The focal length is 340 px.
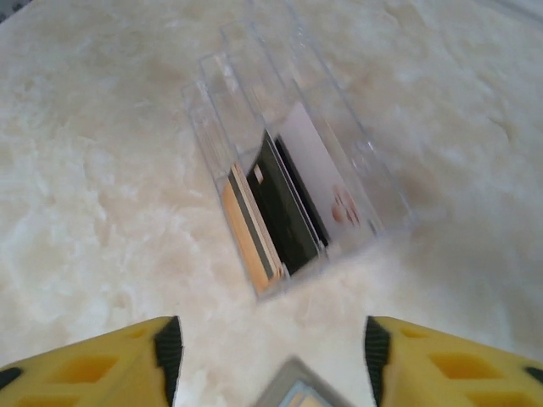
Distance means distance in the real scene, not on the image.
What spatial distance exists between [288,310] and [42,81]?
1.154 ft

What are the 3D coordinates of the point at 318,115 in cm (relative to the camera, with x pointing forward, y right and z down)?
(30.9, 4.3, -8.5)

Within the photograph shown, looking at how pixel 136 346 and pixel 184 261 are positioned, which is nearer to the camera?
pixel 136 346

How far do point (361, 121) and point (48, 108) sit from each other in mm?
316

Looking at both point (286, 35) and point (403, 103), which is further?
point (286, 35)

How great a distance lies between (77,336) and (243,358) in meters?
0.134

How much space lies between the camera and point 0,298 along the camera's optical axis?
0.910 ft

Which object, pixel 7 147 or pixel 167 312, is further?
pixel 7 147

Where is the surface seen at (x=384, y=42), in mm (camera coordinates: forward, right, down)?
(330, 113, -164)

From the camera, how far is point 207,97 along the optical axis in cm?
32.8

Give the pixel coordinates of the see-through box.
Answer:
[280,213]

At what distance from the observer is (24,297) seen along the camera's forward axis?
0.276 meters

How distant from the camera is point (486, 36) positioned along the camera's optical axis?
32.1 cm

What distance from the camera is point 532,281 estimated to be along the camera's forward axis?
0.244 meters

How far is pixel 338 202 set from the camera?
0.190 metres

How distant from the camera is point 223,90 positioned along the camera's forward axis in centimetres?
32.9

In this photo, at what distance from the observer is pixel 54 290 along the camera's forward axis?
0.905 feet

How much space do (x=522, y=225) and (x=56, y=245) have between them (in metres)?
0.386
